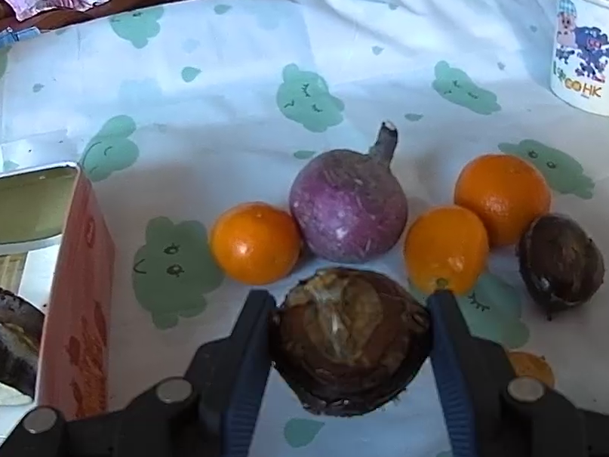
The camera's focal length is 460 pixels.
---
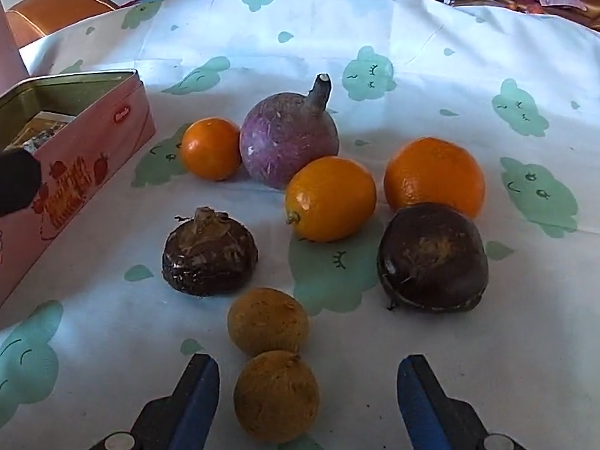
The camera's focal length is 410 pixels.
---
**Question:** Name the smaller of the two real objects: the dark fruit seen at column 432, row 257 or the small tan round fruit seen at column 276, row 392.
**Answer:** the small tan round fruit

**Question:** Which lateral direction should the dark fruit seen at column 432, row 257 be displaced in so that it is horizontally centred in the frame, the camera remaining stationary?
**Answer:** left

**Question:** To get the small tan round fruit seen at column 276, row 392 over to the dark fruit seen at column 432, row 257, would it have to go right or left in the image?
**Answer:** right

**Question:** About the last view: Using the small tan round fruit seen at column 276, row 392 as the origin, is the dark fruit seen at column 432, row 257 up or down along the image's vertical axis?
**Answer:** up

